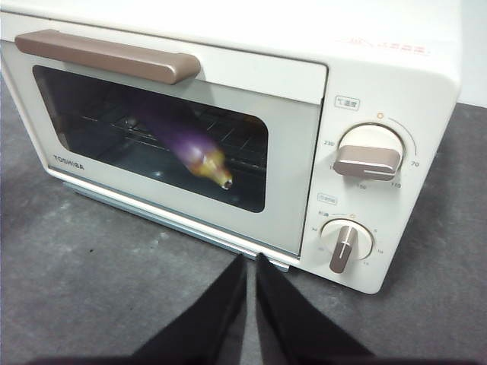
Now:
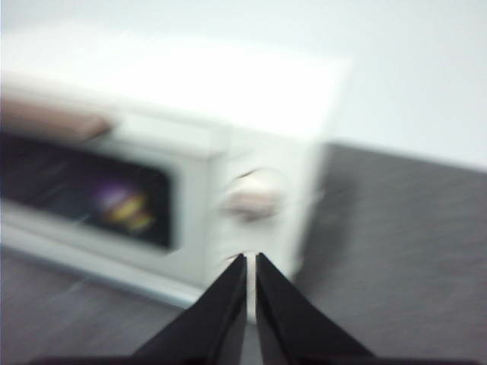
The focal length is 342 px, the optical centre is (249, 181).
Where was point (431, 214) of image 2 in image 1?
out of view
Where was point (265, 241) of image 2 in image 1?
[374, 205]
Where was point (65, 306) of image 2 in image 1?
[148, 258]
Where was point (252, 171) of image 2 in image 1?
[366, 121]
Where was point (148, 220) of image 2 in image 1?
[234, 175]
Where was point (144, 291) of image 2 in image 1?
[225, 249]
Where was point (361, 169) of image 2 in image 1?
[461, 125]
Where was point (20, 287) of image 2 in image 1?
[105, 237]
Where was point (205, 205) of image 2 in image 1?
[302, 161]
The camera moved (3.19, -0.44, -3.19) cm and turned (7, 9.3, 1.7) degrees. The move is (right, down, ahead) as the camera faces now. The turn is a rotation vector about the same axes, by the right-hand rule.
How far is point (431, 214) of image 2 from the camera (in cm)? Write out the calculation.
In image 1: out of view, so can't triangulate
Depth by eye ~ 50.6 cm
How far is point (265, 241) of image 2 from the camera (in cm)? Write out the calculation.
In image 1: (374, 205)
Lens distortion: small
Without the rotation = (374, 205) rotated by (-7, -9.3, -1.7) degrees = (317, 243)
Disparity in x = 317 - 265 = 52 px
Pixels from centre = 317 - 249 = 68 px
Depth = (focal length * move right - pixels from centre * move ahead) / disparity = (342 * 3.19 - 68 * (-3.19)) / 52 = (1090.98 - (-216.92)) / 52 = 1307.9 / 52 = 25.2 cm
